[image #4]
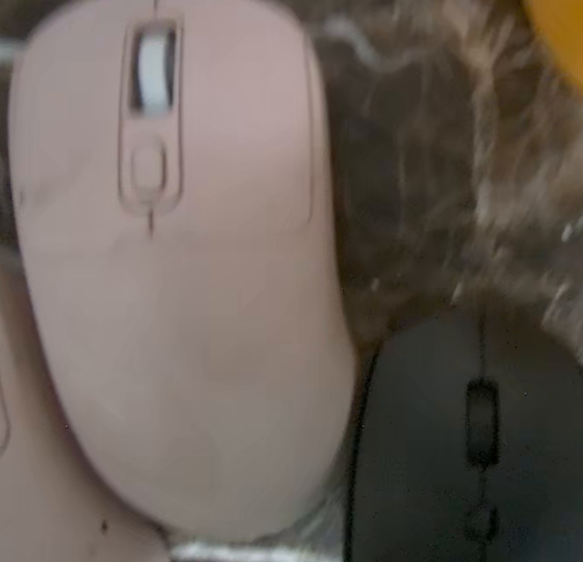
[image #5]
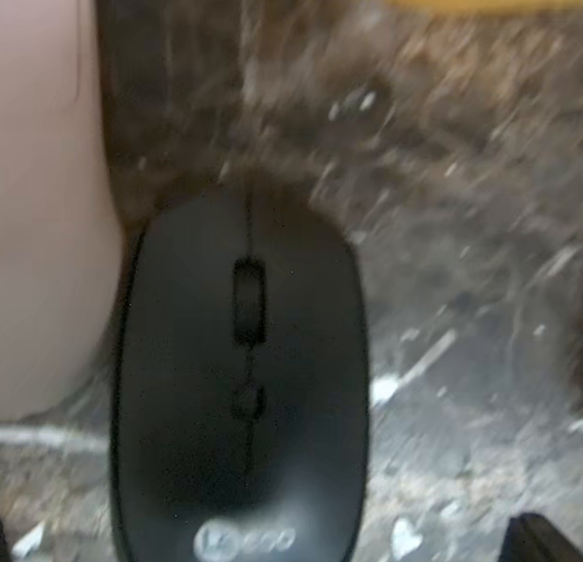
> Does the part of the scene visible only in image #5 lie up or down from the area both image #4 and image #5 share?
Down
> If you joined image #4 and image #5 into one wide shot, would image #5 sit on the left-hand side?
No
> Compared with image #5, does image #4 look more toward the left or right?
Left
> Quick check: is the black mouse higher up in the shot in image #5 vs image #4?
Yes
